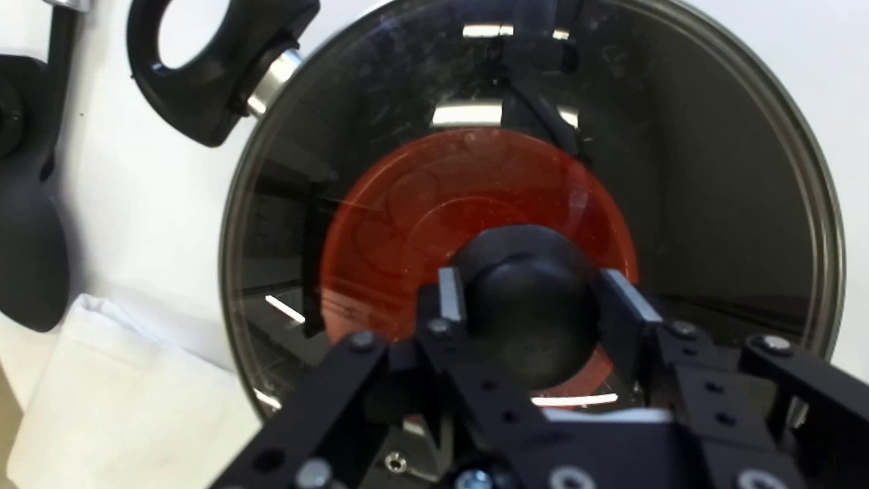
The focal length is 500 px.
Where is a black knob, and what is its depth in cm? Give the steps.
Position in the image: (529, 306)
Edge pixels: (514, 225), (549, 388)
Span in pixels = √((549 − 514)² + (388 − 225)²) = 167 px
True span ≈ 5.4 cm
Depth = focal length × true span ÷ span in pixels = 500 × 5.4 ÷ 167 = 16.2 cm
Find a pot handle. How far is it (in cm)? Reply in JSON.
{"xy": [211, 75], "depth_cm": 19.9}
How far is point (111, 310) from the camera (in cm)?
32.1
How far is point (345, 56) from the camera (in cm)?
20.2
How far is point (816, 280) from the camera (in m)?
0.196
